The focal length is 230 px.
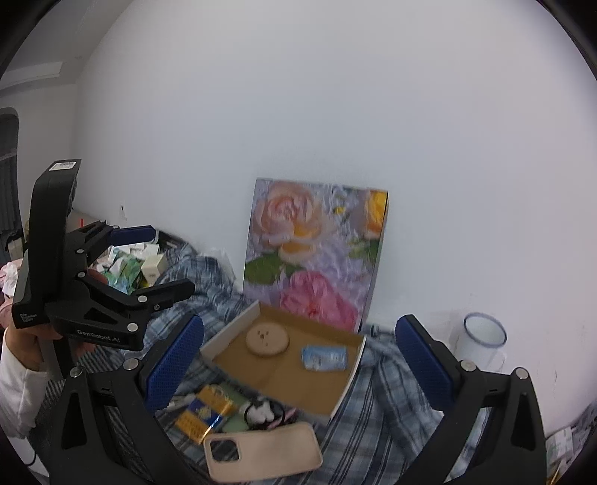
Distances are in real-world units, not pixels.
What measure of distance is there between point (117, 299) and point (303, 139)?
0.450 metres

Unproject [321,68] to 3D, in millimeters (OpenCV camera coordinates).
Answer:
(51, -389, 382)

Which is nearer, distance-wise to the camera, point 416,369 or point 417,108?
point 416,369

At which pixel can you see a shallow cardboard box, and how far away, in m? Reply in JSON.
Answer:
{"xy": [298, 388], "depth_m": 0.325}

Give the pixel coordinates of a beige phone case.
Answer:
(263, 451)

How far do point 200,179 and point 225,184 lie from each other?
105 mm

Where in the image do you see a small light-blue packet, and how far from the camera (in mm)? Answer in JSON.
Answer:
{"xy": [323, 357], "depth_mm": 363}

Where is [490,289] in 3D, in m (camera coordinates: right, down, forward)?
(0.428, 0.090, 0.369)

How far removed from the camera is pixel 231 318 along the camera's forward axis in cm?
46.8

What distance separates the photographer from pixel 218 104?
1.672 ft

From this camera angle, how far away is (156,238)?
0.664 meters

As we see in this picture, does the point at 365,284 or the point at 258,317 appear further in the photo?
the point at 258,317

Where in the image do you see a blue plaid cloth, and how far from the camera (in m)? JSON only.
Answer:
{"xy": [377, 414], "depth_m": 0.269}

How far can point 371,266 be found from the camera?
1.367ft

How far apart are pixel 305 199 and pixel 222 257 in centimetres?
31.5

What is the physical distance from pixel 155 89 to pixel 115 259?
0.652 m

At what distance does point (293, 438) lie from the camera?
8.89 inches

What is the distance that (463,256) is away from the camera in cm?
38.6

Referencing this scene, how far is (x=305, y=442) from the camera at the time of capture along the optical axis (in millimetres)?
223

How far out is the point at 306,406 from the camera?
11.51 inches

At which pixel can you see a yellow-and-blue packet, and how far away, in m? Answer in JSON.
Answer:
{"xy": [204, 412], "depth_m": 0.239}

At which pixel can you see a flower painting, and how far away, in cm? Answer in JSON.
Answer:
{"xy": [313, 257], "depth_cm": 46.7}
